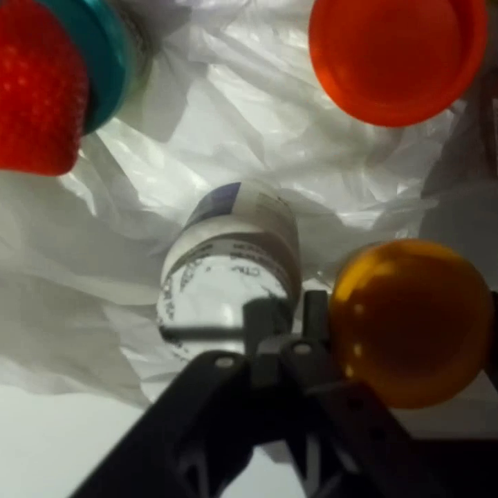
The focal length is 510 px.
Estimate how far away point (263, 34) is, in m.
0.190
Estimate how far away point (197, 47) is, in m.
0.191
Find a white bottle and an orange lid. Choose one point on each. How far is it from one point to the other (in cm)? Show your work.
White bottle: at (233, 256), depth ≈ 14.3 cm
Orange lid: at (411, 301), depth ≈ 14.3 cm
Difference in the image plane ≈ 5.2 cm
Depth difference = 14.3 - 14.3 = 0.0 cm
Distance = √(difference in the image plane² + depth difference²) = √(5.2² + 0.0²) = 5.2 cm
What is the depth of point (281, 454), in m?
0.281
